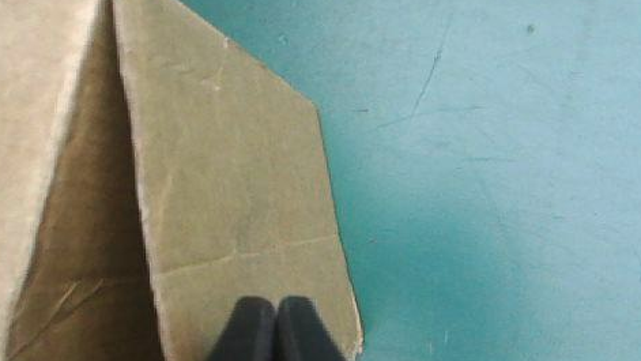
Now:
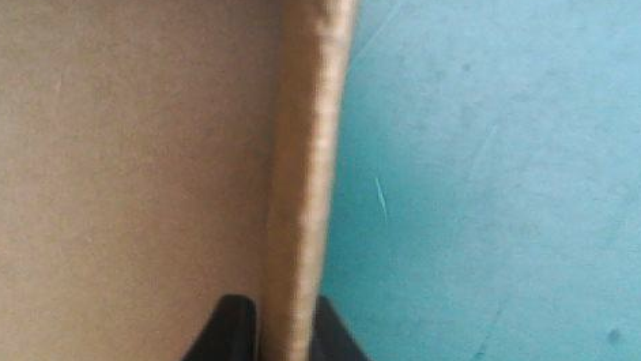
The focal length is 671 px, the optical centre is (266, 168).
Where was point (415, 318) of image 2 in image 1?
[392, 39]
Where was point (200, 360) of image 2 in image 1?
on the gripper
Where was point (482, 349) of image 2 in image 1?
[439, 54]
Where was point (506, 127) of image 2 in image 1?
out of view
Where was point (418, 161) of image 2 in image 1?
out of view
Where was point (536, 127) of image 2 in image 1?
out of view
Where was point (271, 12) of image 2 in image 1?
out of view
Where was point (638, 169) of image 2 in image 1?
out of view
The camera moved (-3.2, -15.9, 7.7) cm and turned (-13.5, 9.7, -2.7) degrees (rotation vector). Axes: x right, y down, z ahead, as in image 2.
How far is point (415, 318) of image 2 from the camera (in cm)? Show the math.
Match in image 1: (392, 39)
Lens distortion: small
Corrected for the turn = (392, 39) rotated by (13.5, -9.7, 2.7) degrees = (292, -128)
Parallax in y = -128 - 318 = -446 px
Pixels from centre = -128 - 168 = -296 px
Depth = (focal length * move down - pixels from centre * move ahead) / parallax = (671 * (-15.9) - (-296) * 7.7) / (-446) = (-10668.9 - (-2279.2)) / (-446) = -8389.7 / (-446) = 18.8 cm
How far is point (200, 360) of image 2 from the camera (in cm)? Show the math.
Match in image 1: it moves with the camera, so can't triangulate
Depth ≈ 9.4 cm
